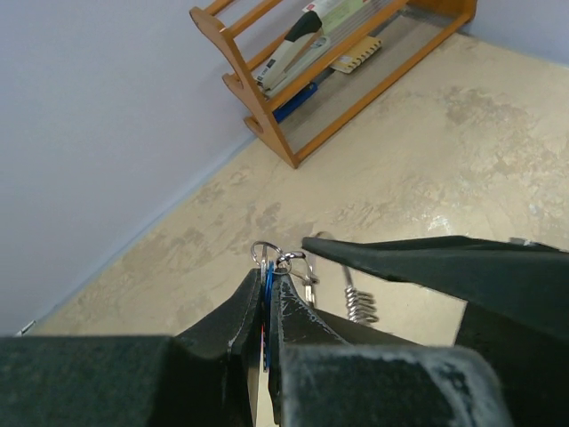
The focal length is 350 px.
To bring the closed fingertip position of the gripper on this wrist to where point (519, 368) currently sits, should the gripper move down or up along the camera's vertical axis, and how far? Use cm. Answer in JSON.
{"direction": "down", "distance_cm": 2.4}

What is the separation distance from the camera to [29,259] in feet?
2.25

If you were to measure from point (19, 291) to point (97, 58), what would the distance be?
0.51 m

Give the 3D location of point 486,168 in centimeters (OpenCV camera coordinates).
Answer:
(31.0, -7.5, 53.8)

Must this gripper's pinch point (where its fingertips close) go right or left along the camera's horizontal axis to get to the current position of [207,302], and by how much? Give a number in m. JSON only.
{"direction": "left", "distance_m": 0.136}

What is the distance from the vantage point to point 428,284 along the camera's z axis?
111 millimetres

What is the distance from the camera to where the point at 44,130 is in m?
0.57

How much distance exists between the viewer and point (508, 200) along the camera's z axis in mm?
503

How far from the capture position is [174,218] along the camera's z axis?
0.75 meters

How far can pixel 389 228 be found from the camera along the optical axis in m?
0.55

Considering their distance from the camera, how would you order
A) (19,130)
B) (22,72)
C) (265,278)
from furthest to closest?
(19,130)
(22,72)
(265,278)

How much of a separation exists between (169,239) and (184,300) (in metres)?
0.15

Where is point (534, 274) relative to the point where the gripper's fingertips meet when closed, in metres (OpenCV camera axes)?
(0.071, -0.010, -0.061)

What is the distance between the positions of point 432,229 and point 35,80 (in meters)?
0.65

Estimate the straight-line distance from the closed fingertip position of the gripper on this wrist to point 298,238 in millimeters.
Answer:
458

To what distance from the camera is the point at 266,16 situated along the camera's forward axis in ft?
2.16

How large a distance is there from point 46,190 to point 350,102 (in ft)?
2.00

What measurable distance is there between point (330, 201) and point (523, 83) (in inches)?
15.22

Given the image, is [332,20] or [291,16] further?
[291,16]

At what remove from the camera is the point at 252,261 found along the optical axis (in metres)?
0.62

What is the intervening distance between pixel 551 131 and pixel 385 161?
25.2 centimetres

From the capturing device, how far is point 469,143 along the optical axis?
570 millimetres

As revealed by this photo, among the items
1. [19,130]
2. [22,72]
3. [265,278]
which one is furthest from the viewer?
[19,130]

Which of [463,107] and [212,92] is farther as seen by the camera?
[212,92]

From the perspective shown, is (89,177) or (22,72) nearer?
(22,72)

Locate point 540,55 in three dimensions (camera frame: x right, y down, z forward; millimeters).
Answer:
(456, -291, 619)

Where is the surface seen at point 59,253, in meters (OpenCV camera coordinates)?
(-0.478, 0.076, 0.712)
